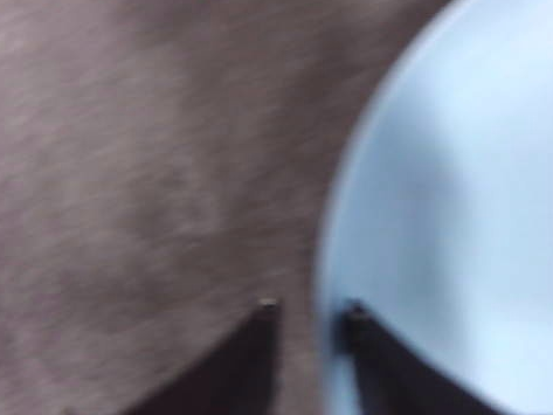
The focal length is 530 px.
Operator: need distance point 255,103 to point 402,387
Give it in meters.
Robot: approximately 0.093 m
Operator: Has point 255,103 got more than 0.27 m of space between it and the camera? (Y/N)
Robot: N
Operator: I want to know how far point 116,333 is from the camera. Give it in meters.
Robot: approximately 0.153 m
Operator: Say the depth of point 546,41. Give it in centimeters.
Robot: approximately 13.5 cm
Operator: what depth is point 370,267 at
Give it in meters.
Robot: approximately 0.135 m
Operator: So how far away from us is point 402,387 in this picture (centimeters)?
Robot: approximately 8.6 cm
